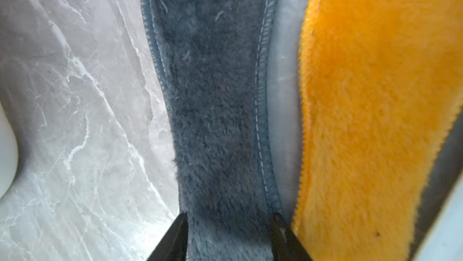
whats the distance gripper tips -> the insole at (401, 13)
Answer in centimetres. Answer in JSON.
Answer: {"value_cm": 12.6}
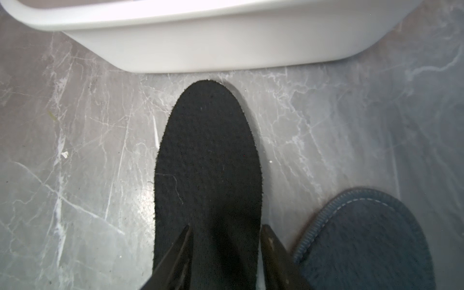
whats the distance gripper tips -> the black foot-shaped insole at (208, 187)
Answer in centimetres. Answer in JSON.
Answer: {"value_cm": 3.4}
